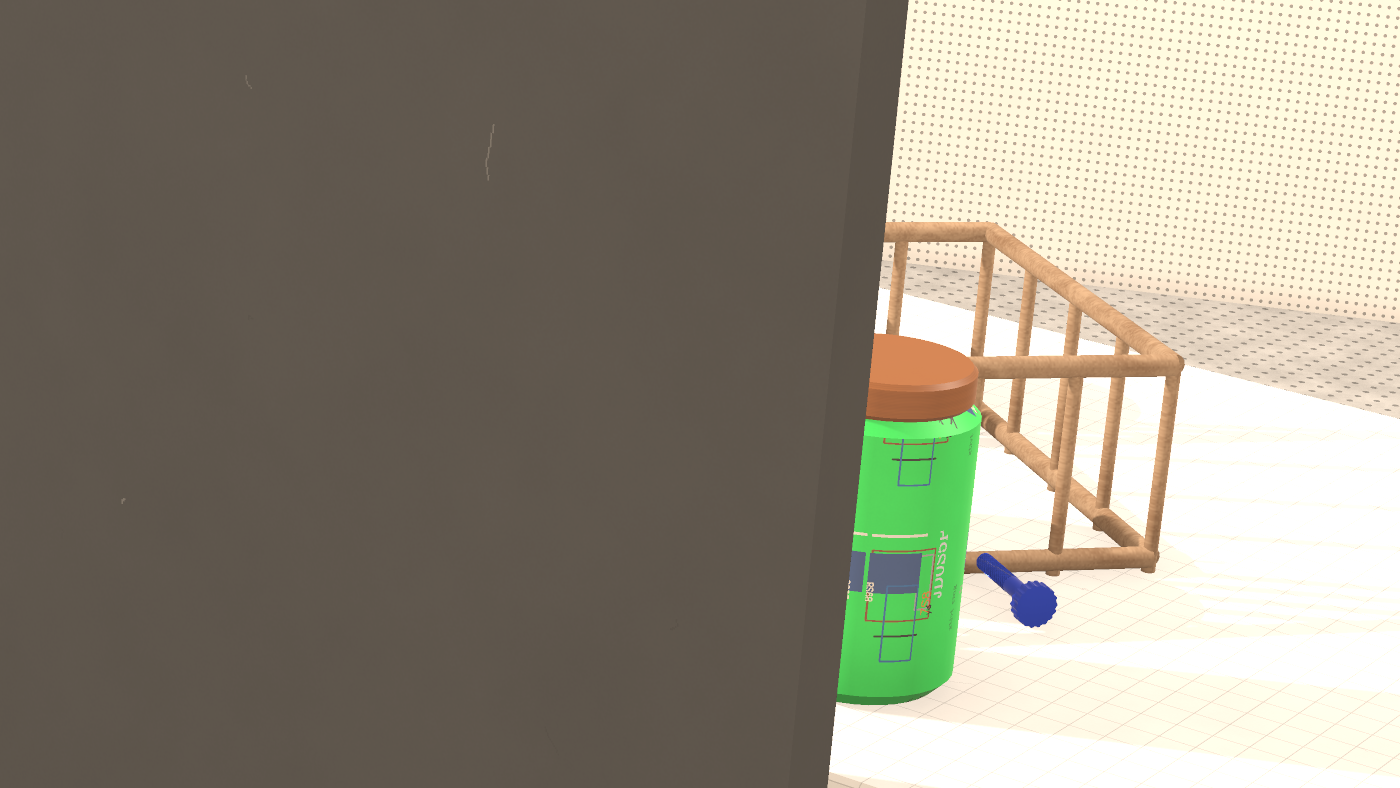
The z-distance from the camera to the bolt at (1025, 597) is 1.5 m.
When the point at (1115, 524) and the point at (873, 552) are compared by distance to the camera, the closer is the point at (873, 552).
The estimated depth of the point at (902, 386) from the camera is 1.4 m.
